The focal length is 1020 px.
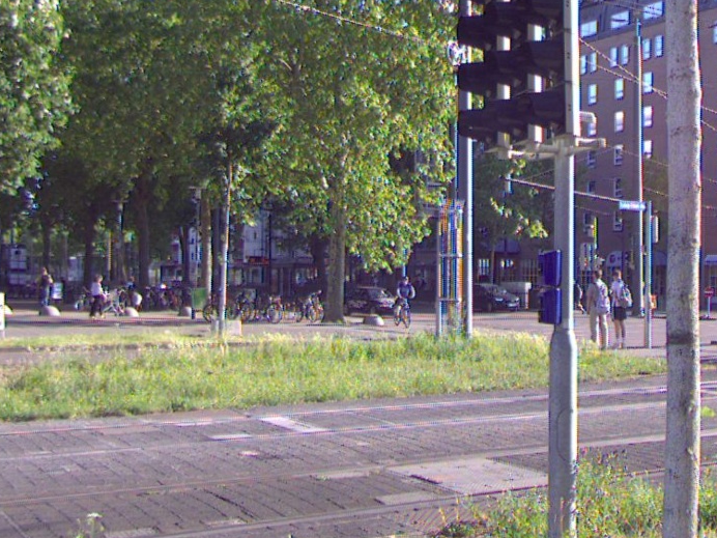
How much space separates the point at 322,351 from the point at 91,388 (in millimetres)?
6025

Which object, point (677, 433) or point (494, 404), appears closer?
point (677, 433)

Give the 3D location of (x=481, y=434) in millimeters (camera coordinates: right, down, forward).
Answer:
(1259, 1615, 10312)

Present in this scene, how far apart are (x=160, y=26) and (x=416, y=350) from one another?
16.4 m

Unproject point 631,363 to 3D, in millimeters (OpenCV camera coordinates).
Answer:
(4939, 1630, 18081)

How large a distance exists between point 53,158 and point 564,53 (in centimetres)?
5511

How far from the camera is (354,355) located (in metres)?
18.5

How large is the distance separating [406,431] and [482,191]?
4796 cm

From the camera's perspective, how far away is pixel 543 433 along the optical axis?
403 inches

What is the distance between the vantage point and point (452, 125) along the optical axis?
6092 millimetres

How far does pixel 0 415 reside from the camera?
11712 mm

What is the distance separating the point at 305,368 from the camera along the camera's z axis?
1616 centimetres

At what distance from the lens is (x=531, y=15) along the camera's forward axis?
5539mm

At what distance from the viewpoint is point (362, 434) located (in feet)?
33.9

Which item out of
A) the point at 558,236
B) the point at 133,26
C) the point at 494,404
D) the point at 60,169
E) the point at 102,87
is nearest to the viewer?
the point at 558,236

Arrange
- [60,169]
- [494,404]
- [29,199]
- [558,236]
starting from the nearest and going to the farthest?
[558,236] < [494,404] < [60,169] < [29,199]

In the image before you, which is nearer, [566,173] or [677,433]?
[566,173]

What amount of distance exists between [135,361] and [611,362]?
8305mm

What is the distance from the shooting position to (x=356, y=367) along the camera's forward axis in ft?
55.1

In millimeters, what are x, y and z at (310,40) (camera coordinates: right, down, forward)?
(-1488, -6961, 32569)

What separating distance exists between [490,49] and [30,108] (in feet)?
38.4

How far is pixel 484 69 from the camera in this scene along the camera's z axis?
18.9 ft

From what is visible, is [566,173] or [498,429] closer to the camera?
[566,173]
